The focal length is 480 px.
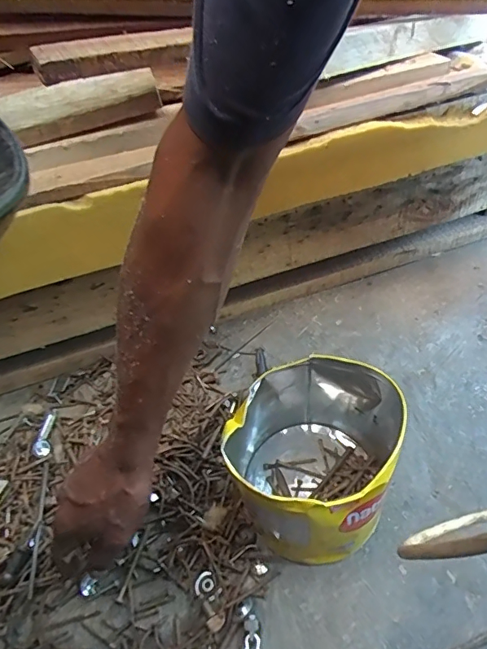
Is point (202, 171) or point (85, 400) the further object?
point (85, 400)

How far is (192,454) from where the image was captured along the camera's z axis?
550mm

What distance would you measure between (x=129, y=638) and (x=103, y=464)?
0.597 feet

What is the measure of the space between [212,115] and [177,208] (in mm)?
61

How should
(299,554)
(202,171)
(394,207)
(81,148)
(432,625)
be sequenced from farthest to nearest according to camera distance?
1. (394,207)
2. (81,148)
3. (299,554)
4. (432,625)
5. (202,171)

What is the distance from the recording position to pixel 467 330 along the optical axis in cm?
64.0

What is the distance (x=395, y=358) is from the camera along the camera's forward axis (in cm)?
62.7

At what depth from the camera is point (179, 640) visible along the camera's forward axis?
46.5 cm

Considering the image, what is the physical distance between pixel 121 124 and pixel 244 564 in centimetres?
50.6

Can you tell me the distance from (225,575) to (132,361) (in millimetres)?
262

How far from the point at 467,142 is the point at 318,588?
53.5 centimetres

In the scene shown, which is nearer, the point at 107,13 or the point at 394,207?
the point at 107,13

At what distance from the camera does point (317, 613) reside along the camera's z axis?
462mm

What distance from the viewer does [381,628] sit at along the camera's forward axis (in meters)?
0.447

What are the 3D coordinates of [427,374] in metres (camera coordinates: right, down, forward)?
(0.236, 0.063, 0.608)

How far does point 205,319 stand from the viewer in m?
0.354

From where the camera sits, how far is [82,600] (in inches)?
19.28

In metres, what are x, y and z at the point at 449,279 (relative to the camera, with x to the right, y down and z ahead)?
(0.312, -0.068, 0.705)

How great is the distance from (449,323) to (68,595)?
54.9cm

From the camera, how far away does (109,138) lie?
22.05 inches

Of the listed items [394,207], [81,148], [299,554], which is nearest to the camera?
[299,554]

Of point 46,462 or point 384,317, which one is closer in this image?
point 46,462

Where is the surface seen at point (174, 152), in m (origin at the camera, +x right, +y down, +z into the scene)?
(-0.041, -0.102, 0.278)
